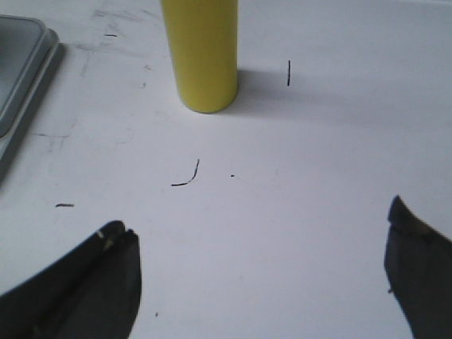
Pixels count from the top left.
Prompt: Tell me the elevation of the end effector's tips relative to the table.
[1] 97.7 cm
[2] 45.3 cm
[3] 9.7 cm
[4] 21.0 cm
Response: 4

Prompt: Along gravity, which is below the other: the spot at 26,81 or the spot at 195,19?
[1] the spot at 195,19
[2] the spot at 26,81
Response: 2

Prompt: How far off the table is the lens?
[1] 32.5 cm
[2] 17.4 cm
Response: 1

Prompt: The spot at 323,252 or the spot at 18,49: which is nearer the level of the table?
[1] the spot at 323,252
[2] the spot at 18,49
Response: 1

